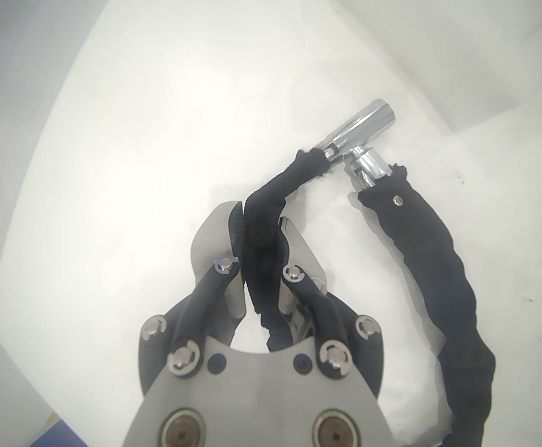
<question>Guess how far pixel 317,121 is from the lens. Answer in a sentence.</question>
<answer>The camera is separated from pixel 317,121 by 5.1 in.</answer>
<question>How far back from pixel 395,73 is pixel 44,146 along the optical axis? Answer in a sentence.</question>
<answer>With pixel 395,73 set to zero depth, pixel 44,146 sits at 2.3 in.</answer>
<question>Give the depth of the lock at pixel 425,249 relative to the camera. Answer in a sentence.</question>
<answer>The lock at pixel 425,249 is at a depth of 4.3 in.</answer>
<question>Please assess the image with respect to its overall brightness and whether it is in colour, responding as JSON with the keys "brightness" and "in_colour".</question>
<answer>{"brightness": "bright", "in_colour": true}</answer>
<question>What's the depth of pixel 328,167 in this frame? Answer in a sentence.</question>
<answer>From the lens, pixel 328,167 is about 4.7 in away.</answer>
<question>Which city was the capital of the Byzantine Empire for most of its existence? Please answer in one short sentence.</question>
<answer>Constantinople was the capital of the Byzantine Empire for most of its existence.</answer>
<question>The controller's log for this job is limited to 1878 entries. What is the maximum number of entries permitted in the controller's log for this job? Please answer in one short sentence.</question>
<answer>The log is limited to 1878 entries.</answer>
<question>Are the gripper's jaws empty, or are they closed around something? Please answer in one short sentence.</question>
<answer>The gripper's jaws are closed around a black fabric-covered item.</answer>
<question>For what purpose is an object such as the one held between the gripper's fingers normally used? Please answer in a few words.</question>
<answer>Securing a bicycle or similar property.</answer>
